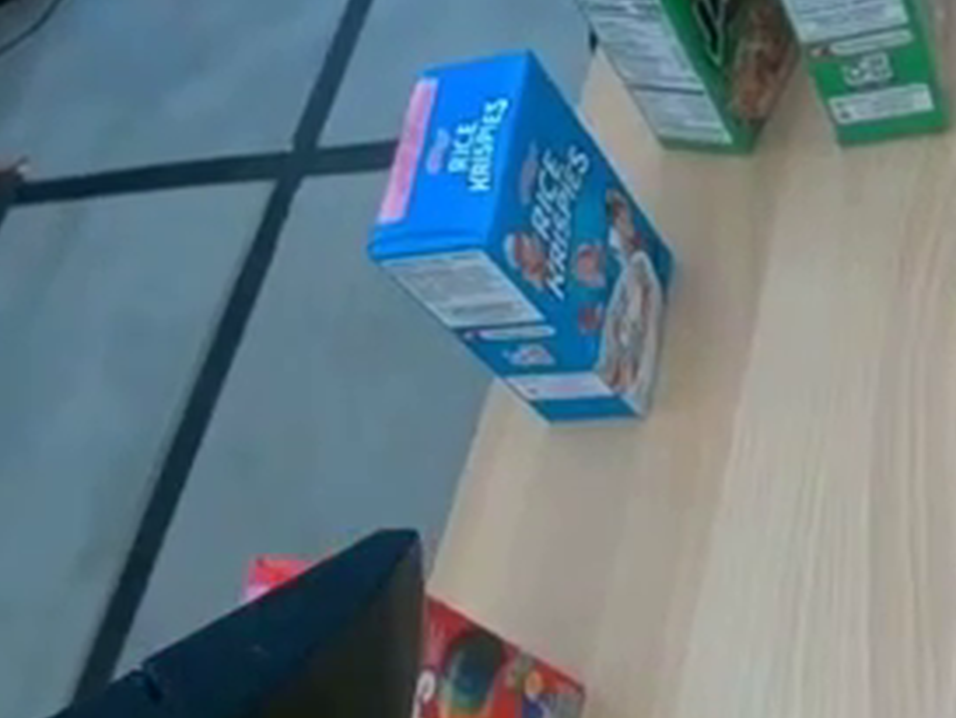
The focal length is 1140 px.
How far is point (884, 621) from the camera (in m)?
0.35
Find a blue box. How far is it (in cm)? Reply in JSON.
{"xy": [516, 243], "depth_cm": 34.3}
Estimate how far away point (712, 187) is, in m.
0.46
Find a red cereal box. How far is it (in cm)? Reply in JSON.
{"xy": [502, 702], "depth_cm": 33.3}
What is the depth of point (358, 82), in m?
2.31
